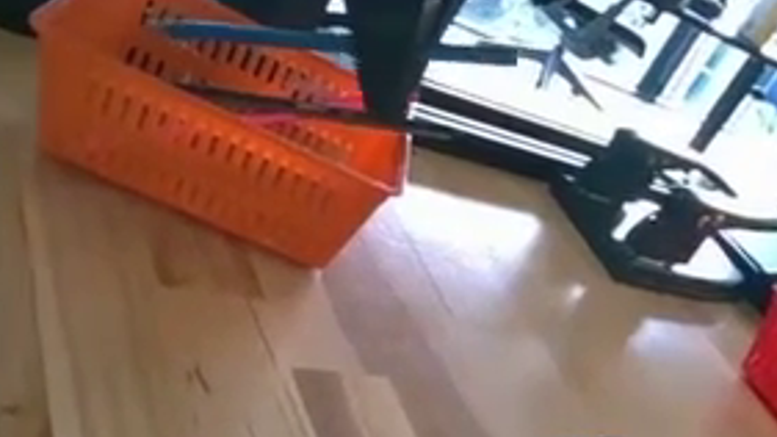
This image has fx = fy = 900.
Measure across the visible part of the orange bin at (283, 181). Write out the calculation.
Actual size ≈ 14.3 cm
Edge pixels: (35, 28), (379, 200)
Size in the image = sqrt((379 - 35)^2 + (200 - 28)^2) = 385 px
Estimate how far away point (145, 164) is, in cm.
36.6
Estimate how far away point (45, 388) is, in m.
0.275
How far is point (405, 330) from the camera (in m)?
0.403
